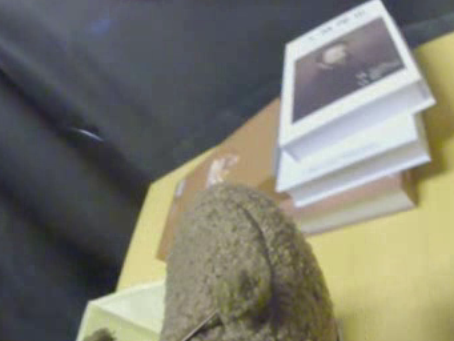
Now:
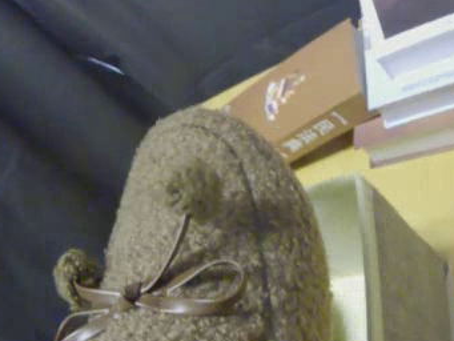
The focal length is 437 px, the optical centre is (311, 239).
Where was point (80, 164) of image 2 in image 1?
[62, 226]
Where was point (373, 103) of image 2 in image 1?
[281, 185]
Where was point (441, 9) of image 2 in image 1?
[341, 91]
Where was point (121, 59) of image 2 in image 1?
[100, 129]
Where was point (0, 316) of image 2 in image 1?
out of view
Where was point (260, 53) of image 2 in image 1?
[223, 124]
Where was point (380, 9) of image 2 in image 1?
[295, 91]
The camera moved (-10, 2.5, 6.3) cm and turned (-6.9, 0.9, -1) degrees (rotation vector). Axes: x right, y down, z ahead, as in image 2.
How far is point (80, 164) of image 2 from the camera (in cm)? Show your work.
In image 1: (62, 226)
Lens distortion: too large to triangulate
Estimated depth ≈ 81.1 cm
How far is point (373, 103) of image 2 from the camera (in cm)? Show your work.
In image 1: (281, 185)
Lens distortion: too large to triangulate
Estimated depth ≈ 40.6 cm
